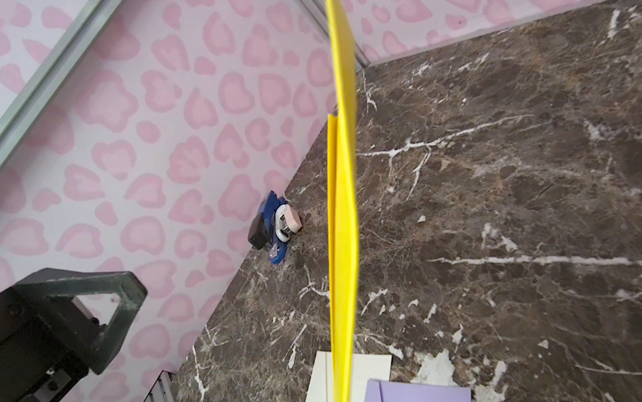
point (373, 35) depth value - 73.5cm
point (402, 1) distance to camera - 62.9cm
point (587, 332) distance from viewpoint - 24.8cm
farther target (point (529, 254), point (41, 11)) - Point (41, 11)
